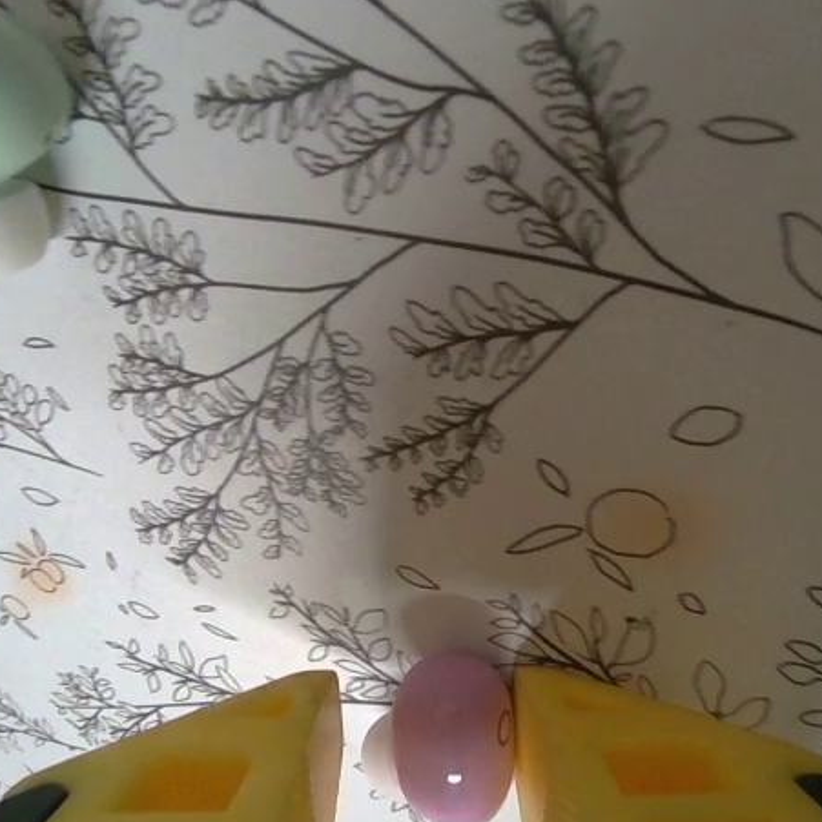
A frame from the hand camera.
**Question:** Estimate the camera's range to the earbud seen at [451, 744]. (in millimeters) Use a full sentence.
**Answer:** The earbud seen at [451, 744] lies at roughly 86 millimeters from the camera.

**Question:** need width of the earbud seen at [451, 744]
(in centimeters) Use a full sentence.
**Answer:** From the image, the width of the earbud seen at [451, 744] is estimated at 1.8 centimeters.

